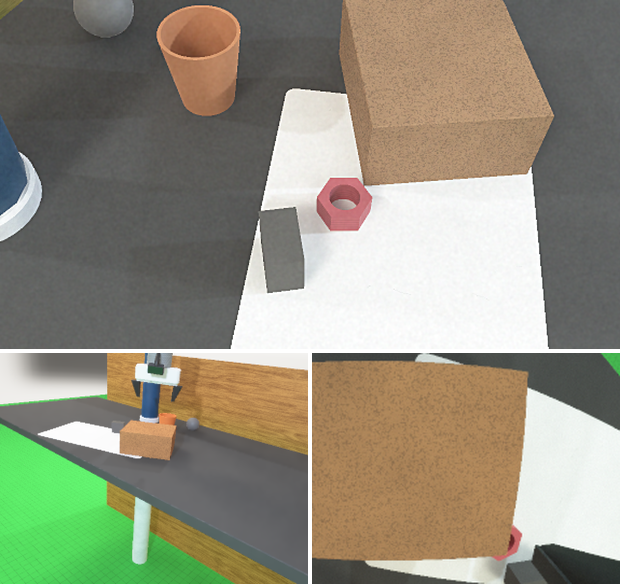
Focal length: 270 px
Input: Is the block seen at column 525, row 581 or the box seen at column 403, row 459 the nearer one?
[A] the box [B] the block
Output: A
Input: Is the spot at column 540, row 360 or the spot at column 394, row 449 the nearer one?
[A] the spot at column 394, row 449 [B] the spot at column 540, row 360
Output: A
Input: Is the spot at column 409, row 583 or the spot at column 424, row 485 the nearer one?
[A] the spot at column 409, row 583 [B] the spot at column 424, row 485
Output: B
Input: Is the spot at column 329, row 515 or the spot at column 568, row 392 the nearer one?
[A] the spot at column 329, row 515 [B] the spot at column 568, row 392
Output: A
Input: Check whether the distance from the camera to the spot at column 473, row 567 is below 66 cm.
[A] Yes [B] No
Output: A
Input: Compute the norm of the vector from the block seen at column 525, row 581 to the box seen at column 403, row 459.
[A] 3.9 cm [B] 11.5 cm [C] 19.8 cm [D] 6.6 cm
Output: C
